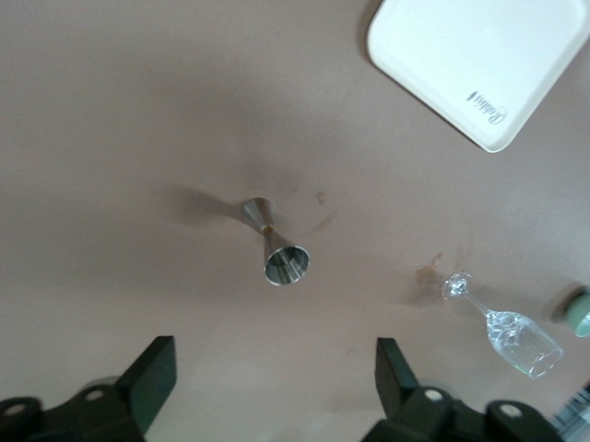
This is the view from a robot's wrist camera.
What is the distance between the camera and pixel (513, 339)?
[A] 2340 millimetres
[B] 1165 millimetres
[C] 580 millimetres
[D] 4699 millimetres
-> C
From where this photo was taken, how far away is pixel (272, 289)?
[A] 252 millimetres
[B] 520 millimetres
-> B
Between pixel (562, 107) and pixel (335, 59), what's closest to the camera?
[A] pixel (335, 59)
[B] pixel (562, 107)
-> A
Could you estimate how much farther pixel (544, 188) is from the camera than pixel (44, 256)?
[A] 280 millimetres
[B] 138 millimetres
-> A
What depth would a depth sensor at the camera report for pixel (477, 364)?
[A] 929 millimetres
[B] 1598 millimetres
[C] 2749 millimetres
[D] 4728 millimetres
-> A
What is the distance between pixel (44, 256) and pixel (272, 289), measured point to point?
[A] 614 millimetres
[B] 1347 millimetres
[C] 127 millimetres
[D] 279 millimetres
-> D
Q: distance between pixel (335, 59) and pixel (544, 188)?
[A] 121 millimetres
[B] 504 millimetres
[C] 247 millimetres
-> B
